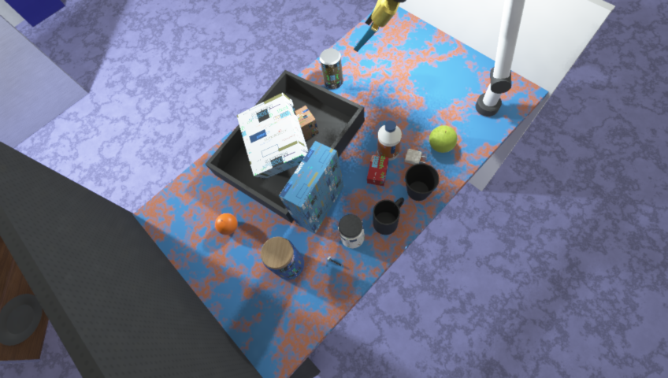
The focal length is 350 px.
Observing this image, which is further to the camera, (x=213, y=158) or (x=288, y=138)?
(x=213, y=158)

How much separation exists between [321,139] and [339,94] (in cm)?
18.5

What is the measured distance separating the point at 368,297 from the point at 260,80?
4.840 feet

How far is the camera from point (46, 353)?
170.9 centimetres

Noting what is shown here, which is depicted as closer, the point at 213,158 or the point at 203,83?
the point at 213,158

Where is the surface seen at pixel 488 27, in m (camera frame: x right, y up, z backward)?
(0.481, 0.500, -1.102)

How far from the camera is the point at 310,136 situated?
1.118 m

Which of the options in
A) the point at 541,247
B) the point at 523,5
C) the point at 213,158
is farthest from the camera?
the point at 541,247

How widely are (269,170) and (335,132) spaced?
0.269m

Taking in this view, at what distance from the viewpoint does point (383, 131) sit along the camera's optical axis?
0.972 meters

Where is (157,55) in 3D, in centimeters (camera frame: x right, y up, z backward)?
(-120.9, 91.7, -243.5)

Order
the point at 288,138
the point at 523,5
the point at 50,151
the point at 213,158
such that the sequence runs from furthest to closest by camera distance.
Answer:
the point at 50,151 → the point at 213,158 → the point at 288,138 → the point at 523,5

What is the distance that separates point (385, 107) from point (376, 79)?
0.119 metres

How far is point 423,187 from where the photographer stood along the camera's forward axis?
1017mm

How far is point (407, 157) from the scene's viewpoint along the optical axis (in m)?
1.043

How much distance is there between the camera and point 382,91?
3.837 feet

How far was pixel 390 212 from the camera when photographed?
0.989 meters

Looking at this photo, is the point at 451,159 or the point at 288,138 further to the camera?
the point at 451,159

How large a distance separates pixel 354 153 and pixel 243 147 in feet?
1.177

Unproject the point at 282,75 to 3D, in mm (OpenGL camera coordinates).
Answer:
(-166, 367, -1143)

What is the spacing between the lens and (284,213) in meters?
0.951

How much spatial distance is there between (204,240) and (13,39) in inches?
73.14

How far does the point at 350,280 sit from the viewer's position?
937mm
